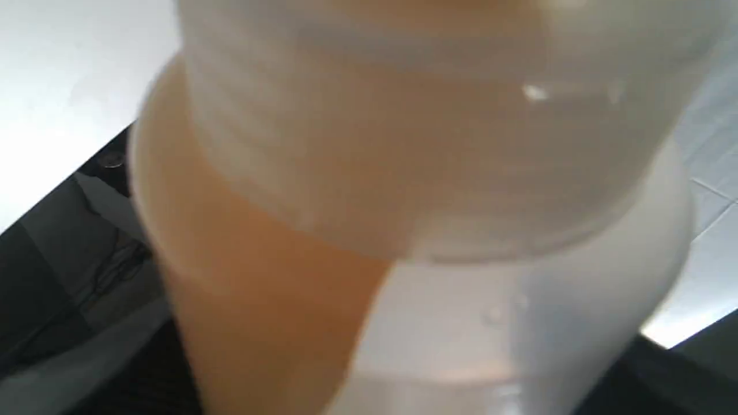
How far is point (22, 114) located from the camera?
0.296 metres

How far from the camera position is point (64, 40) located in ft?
0.951

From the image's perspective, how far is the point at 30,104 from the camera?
0.297 m

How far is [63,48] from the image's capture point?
0.293 m

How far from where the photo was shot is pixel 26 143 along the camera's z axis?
311mm

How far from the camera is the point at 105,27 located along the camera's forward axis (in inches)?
12.13

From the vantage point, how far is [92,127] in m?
0.337

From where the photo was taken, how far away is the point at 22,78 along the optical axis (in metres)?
0.282
